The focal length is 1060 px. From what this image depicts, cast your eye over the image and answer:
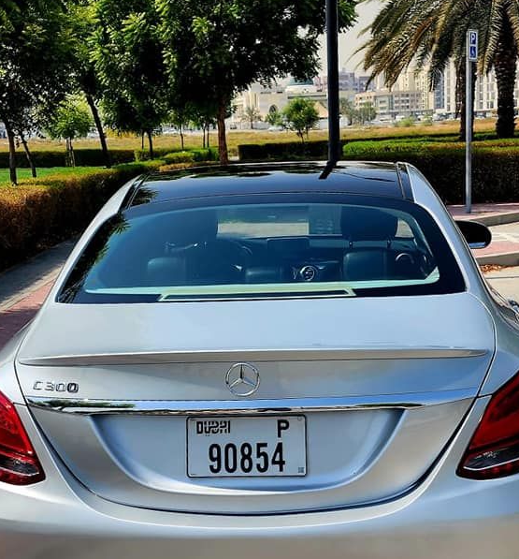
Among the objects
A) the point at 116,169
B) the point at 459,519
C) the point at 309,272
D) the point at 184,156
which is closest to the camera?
the point at 459,519

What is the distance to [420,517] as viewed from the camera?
8.86ft

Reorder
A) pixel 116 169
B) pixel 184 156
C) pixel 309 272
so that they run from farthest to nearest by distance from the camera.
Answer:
pixel 184 156 → pixel 116 169 → pixel 309 272

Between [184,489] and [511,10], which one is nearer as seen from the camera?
[184,489]

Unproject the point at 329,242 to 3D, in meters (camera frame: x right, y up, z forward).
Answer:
(0.27, 0.14, 4.11)

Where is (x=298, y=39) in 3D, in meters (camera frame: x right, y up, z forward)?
(1.03, 6.27, 27.83)

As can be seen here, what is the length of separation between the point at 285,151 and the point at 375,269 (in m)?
42.0

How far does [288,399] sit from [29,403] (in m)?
0.71

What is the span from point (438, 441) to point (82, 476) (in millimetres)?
944

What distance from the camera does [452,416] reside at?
9.00 ft

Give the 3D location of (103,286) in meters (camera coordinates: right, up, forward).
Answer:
(-0.52, -0.02, 3.49)

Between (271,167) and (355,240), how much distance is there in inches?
33.5

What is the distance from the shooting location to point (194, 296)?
325 cm

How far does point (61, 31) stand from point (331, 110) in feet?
27.2

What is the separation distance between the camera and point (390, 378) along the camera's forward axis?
2746 millimetres

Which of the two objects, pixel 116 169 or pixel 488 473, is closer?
pixel 488 473

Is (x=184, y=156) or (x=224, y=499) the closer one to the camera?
(x=224, y=499)

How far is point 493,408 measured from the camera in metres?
2.80

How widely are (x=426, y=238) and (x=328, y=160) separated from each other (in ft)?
4.23

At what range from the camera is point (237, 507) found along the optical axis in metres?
2.74

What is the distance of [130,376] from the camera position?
9.17 ft

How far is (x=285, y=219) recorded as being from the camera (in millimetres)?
4135

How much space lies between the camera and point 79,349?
2.88 metres
